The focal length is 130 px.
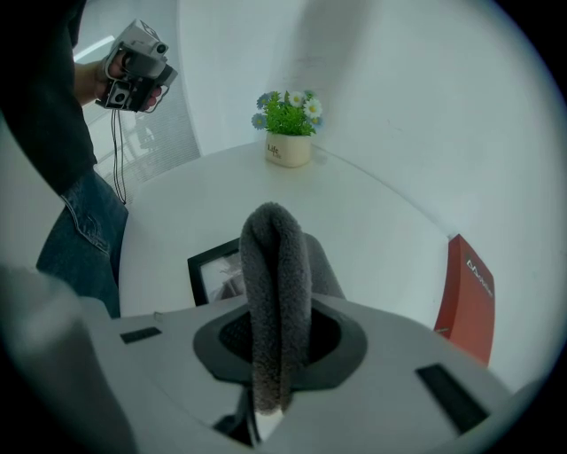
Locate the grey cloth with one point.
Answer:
(276, 285)

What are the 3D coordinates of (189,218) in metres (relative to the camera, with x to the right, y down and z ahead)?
(-0.173, -0.013, 0.213)

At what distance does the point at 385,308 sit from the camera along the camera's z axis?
0.127 metres

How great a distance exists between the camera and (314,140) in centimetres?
42.6

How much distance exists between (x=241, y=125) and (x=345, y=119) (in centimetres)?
113.4

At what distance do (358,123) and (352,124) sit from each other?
0.020 meters

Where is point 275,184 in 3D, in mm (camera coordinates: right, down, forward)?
(-18, -86, 276)

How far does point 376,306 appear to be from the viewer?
130 millimetres

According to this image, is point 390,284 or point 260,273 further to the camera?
point 390,284

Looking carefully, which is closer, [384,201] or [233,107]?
[384,201]

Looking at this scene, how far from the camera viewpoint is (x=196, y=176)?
0.303m

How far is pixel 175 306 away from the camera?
0.123 metres

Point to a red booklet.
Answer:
[467, 298]

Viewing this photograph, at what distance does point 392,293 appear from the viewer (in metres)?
0.138

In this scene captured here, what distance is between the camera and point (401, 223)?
0.214m

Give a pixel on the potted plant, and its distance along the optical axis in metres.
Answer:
[288, 129], 0.275 metres

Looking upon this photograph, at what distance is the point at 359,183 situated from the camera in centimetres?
29.5

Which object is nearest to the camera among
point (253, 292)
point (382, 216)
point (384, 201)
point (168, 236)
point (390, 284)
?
point (253, 292)

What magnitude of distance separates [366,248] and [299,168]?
243 mm

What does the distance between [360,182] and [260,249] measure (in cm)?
32.5
